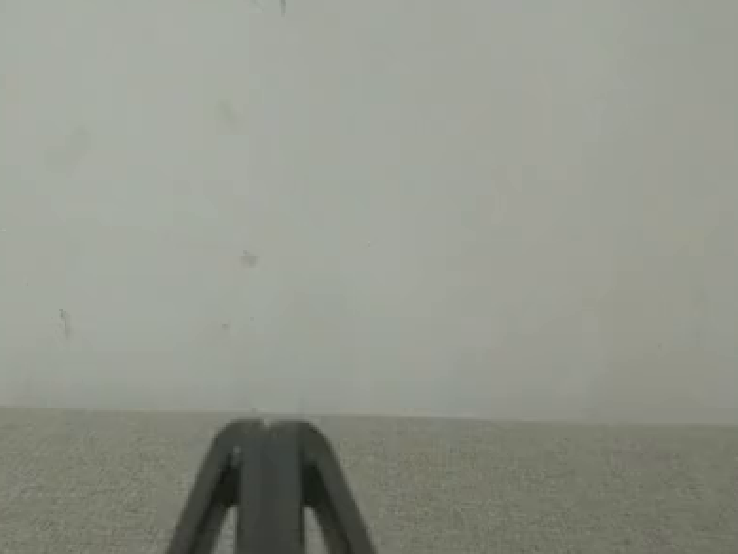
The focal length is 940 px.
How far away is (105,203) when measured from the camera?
55.6cm

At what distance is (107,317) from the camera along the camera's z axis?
0.589 meters

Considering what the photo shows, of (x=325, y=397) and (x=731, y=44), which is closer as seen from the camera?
(x=731, y=44)

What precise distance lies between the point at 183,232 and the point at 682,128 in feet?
0.941

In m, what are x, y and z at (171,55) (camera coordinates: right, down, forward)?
(-0.111, -0.122, 0.519)

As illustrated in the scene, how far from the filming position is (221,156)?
542 mm

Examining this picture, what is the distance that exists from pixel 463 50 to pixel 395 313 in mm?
162

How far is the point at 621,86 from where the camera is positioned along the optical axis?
1.704ft

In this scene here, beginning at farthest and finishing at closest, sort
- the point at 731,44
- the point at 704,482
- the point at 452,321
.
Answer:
the point at 452,321, the point at 731,44, the point at 704,482

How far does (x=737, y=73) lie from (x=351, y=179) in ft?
0.687

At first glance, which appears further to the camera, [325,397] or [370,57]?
[325,397]

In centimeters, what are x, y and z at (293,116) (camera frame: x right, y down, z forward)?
(-4.5, -8.9, 53.1)

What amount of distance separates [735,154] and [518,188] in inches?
4.53

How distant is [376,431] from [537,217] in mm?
174

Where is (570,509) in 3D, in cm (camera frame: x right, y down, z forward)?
(8.1, 9.6, 38.9)

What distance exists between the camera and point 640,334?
1.904 ft

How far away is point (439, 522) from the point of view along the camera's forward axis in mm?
376

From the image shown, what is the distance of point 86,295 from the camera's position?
584mm

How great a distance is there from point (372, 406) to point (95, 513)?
0.259 m

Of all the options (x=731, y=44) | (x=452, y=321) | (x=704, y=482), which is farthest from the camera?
(x=452, y=321)

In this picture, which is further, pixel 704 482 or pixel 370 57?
pixel 370 57

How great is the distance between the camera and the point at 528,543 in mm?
366

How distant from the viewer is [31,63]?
0.522m
